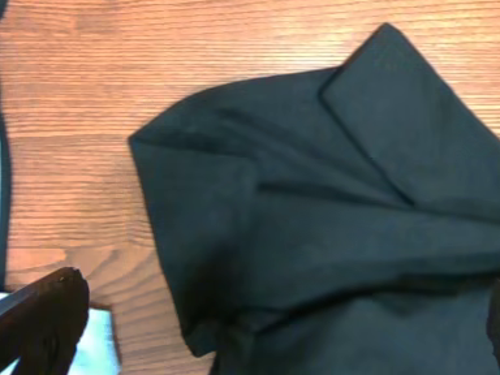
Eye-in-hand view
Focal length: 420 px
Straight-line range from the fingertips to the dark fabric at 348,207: 260 millimetres.
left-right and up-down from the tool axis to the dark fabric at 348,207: 48 millimetres right / 130 millimetres down.
